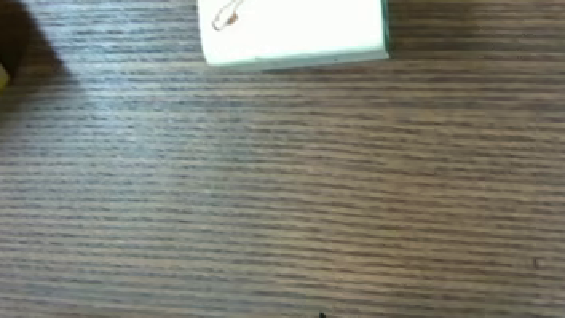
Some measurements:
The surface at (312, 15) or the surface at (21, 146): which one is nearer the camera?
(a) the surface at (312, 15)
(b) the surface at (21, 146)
a
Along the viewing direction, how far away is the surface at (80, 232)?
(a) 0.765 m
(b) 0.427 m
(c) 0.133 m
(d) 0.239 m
c
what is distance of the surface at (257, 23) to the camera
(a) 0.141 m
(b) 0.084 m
b
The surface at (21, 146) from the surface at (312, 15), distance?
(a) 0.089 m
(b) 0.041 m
a
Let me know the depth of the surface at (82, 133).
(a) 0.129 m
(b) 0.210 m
a
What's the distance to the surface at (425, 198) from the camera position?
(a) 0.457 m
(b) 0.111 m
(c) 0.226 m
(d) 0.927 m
b
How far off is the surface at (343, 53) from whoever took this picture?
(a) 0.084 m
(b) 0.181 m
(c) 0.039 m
a
